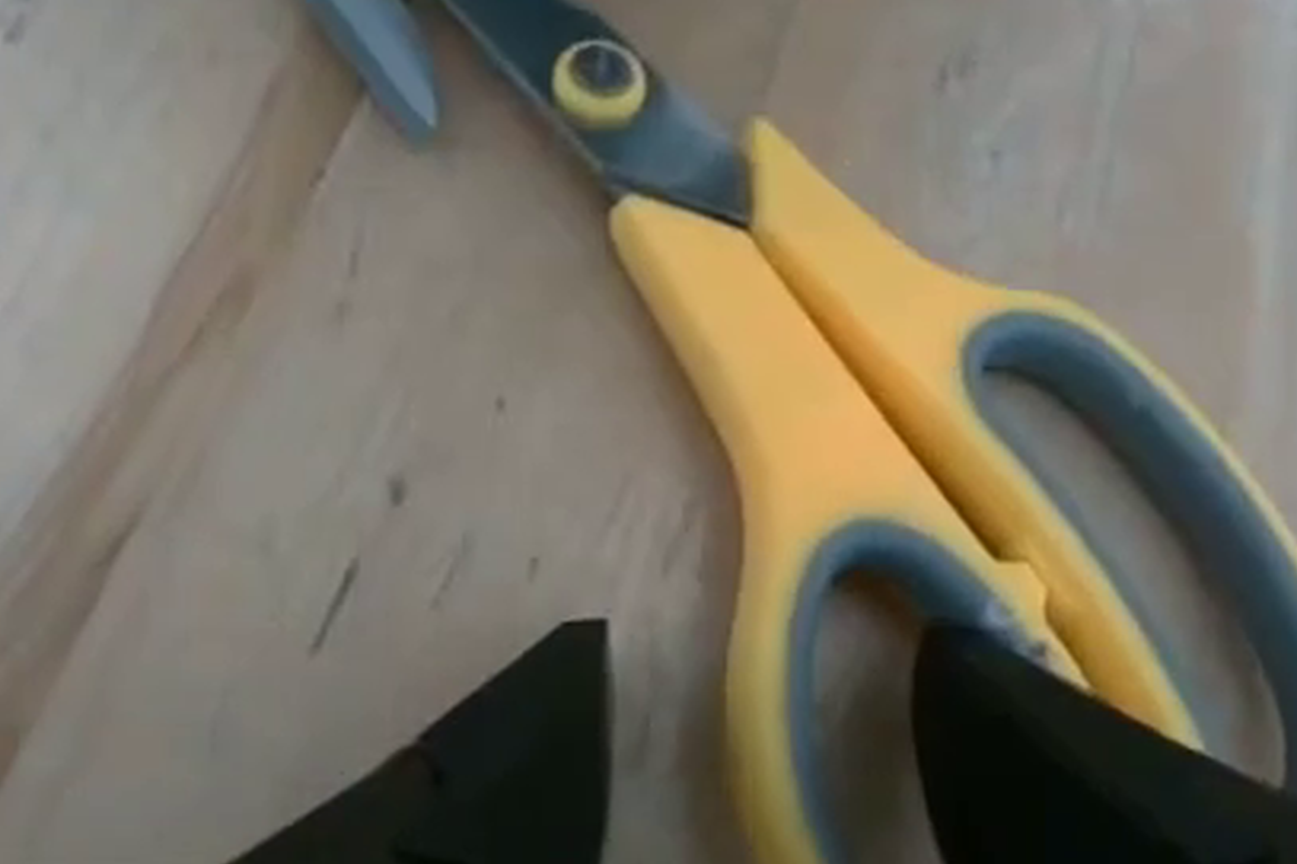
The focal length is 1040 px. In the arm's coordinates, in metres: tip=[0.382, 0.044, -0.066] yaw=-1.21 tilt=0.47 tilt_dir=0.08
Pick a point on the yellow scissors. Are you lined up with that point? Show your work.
Yellow scissors: at (909, 454)
Going straight down, the gripper lands at: (760, 663)
Offset right in the image ≈ 0.014 m
Offset up in the image ≈ 0.022 m
Image right, in the arm's axes = (cos(yaw), sin(yaw)) = (cos(-1.21), sin(-1.21)) = (0.353, -0.936)
Image up, in the arm's axes = (-sin(yaw), cos(yaw)) = (0.936, 0.353)
Move = offset right × image right + offset up × image up = 0.014 × (0.353, -0.936) + 0.022 × (0.936, 0.353) = (0.026, -0.005) m
Goal = tip + move = (0.382, 0.044) + (0.026, -0.005) = (0.408, 0.039) m
Distance to move = √(0.026² + (-0.005)²) = 0.026 m
Lined up (within 0.02 m)? 0.026 ≥ 0.02, so no
